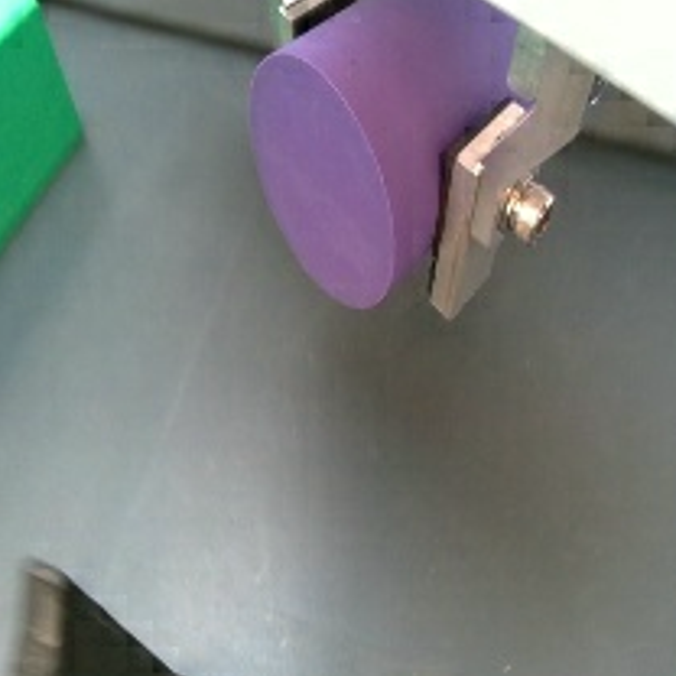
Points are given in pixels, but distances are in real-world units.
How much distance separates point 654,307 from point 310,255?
0.142 metres

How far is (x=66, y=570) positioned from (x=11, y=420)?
0.047m

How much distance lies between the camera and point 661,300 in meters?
0.198

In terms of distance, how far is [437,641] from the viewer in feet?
0.474

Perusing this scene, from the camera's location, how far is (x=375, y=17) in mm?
119

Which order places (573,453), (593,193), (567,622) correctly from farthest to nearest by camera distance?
(593,193)
(573,453)
(567,622)

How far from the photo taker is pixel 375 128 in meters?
0.106

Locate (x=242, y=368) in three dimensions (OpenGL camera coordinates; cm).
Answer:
(-3.4, -0.8, -18.2)

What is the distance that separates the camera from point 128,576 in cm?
15.1

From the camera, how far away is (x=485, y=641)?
14.4 cm

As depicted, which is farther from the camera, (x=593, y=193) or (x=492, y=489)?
(x=593, y=193)

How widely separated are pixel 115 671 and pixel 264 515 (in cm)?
6.3

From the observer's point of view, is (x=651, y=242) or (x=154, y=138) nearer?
(x=651, y=242)

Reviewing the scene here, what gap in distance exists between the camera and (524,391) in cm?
18.0

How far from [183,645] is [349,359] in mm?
85

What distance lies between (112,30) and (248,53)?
0.077 m

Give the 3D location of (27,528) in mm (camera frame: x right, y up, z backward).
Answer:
(-94, -43, -157)

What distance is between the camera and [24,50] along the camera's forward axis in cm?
19.6

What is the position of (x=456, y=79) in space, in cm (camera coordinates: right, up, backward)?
(2.8, 4.6, -11.9)

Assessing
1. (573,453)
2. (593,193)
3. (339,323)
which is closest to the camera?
(573,453)

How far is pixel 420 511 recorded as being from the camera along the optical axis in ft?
0.527

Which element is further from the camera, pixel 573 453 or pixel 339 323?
pixel 339 323

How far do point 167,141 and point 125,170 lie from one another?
0.022m
